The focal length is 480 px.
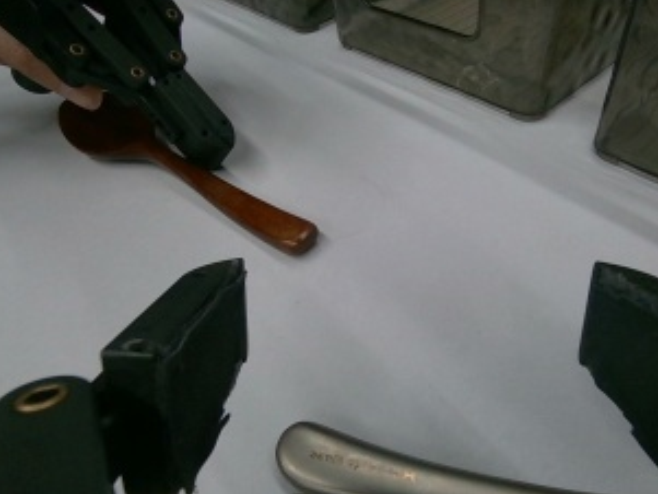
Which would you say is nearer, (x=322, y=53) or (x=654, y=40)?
(x=654, y=40)

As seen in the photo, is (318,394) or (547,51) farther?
(547,51)

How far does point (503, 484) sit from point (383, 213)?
0.110m

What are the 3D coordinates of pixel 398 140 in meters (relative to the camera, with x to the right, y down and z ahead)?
(0.034, -0.051, 0.227)

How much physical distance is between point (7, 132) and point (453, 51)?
26.8cm

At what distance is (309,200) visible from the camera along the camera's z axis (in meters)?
0.210

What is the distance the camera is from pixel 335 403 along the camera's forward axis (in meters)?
0.144

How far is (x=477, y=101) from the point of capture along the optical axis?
23.8 cm

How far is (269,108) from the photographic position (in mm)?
270

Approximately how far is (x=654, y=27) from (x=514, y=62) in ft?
0.207

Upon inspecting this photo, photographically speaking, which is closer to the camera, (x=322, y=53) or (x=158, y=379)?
(x=158, y=379)

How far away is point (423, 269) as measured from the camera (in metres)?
0.172

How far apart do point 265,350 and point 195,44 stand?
268 mm

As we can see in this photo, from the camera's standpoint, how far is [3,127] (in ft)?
1.013

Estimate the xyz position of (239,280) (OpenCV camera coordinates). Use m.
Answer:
(-0.016, 0.006, 0.090)

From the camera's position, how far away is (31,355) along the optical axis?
0.180m

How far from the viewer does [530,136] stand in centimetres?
21.2
